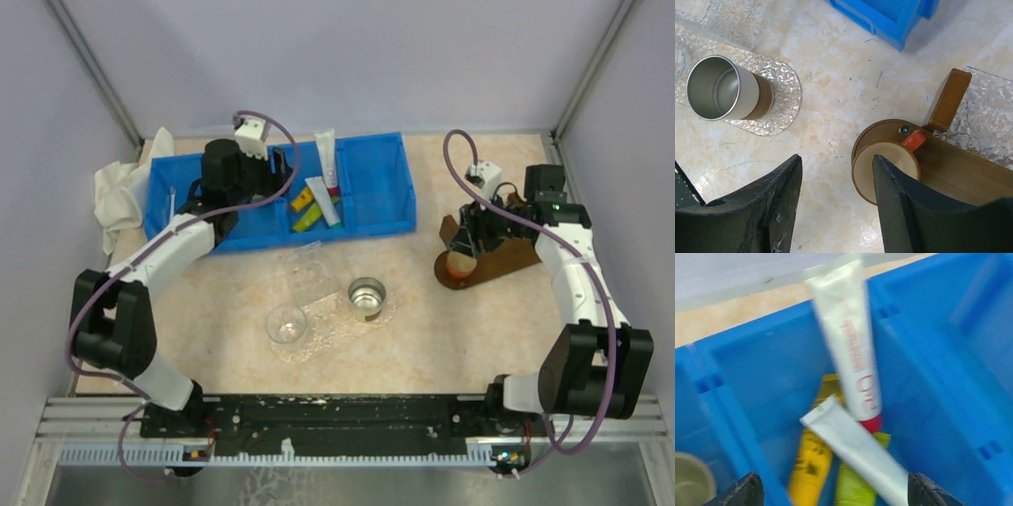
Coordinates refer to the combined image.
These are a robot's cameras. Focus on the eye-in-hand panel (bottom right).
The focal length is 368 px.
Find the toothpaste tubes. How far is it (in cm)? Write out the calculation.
Pixel: (864, 456)
Edges: (855, 471), (880, 444)
Span in the image = √((880 - 855)² + (471 - 444)²) = 37 px
Physical span ≈ 3.4 cm
Depth = focal length · physical span / span in the image = 368 · 3.4 / 37 = 33.8 cm
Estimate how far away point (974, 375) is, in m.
0.417
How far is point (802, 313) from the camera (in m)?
0.284
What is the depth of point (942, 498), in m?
0.114
